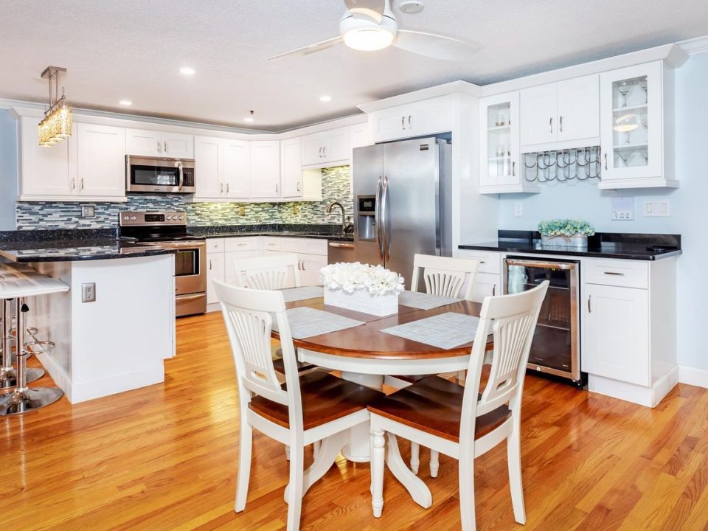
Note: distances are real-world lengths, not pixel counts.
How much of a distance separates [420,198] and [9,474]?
3139 millimetres

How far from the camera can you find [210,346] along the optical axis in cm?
442

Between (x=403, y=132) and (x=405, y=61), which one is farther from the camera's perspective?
(x=403, y=132)

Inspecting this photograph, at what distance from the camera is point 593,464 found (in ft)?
7.47

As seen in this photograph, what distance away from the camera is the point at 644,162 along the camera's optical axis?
325 centimetres

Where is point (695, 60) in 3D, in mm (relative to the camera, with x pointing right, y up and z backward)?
(2245, 1349, -3181)

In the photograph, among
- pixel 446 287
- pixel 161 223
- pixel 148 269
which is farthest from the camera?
pixel 161 223

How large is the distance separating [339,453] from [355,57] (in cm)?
266

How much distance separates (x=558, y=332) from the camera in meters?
3.35

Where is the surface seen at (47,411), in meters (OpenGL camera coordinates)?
(-1.82, -0.87, -3.04)

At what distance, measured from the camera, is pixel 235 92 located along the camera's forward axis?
461 centimetres

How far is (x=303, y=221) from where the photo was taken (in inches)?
262

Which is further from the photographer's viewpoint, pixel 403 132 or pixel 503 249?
pixel 403 132

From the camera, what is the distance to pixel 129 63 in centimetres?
372

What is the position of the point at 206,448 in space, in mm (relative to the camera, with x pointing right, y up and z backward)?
(-740, -917, -2540)

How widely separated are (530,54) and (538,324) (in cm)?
190

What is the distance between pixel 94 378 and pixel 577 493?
2857 mm

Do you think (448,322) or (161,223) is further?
(161,223)

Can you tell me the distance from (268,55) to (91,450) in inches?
107

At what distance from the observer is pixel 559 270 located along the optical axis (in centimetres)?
328

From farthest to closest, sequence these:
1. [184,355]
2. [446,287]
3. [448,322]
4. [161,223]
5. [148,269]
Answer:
[161,223], [184,355], [148,269], [446,287], [448,322]

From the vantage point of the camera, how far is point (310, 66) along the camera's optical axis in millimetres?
3765

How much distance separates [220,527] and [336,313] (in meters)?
0.95
